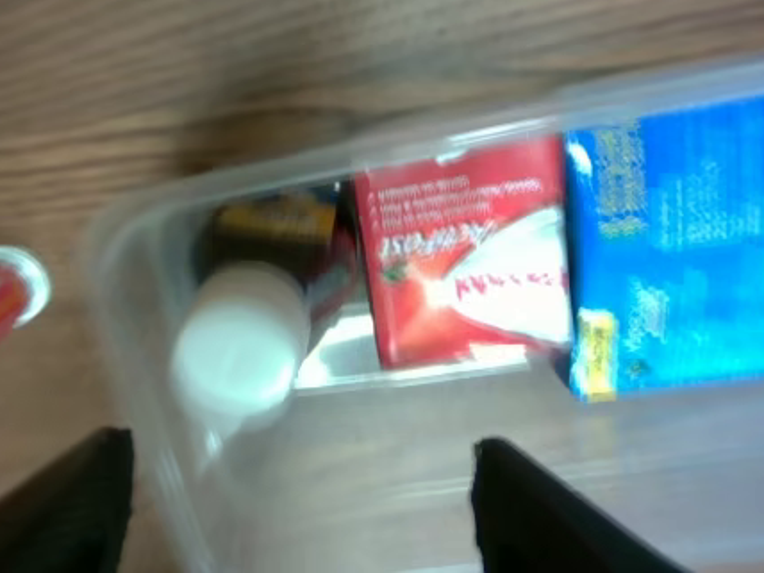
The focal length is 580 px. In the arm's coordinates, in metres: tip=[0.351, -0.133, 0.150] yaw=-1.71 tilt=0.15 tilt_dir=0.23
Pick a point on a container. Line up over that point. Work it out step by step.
Container: at (723, 465)
Going straight down, the gripper lands at: (304, 365)
Gap right in the image ≈ 0.192 m
Gap up in the image ≈ -0.114 m
Image right, in the arm's axes = (cos(yaw), sin(yaw)) = (cos(-1.71), sin(-1.71)) = (-0.139, -0.990)
Image up, in the arm's axes = (-sin(yaw), cos(yaw)) = (0.990, -0.139)
Move = gap right × image right + gap up × image up = 0.192 × (-0.139, -0.990) + (-0.114) × (0.990, -0.139) = (-0.140, -0.174) m
Goal = tip + move = (0.351, -0.133) + (-0.140, -0.174) = (0.211, -0.307) m
Length of the move = √((-0.140)² + (-0.174)²) = 0.223 m
Lined up before moving (within 0.02 m)? 0.223 ≥ 0.02, so no
